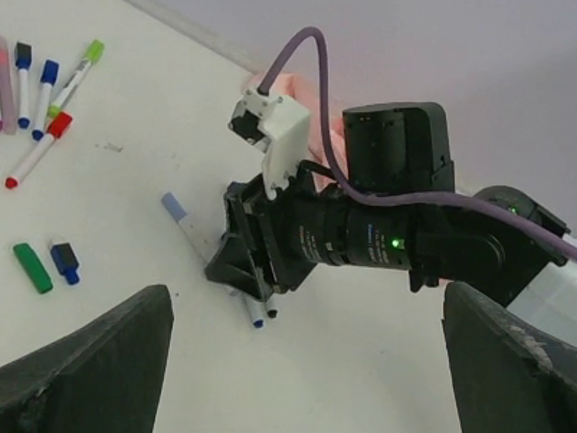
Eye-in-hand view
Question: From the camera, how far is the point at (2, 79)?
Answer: Approx. 52.7 cm.

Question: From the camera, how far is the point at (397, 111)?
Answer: Approx. 36.9 cm.

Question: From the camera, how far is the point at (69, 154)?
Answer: Approx. 52.6 cm.

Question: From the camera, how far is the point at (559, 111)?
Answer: Approx. 85.6 cm.

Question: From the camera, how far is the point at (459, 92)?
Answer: Approx. 83.2 cm.

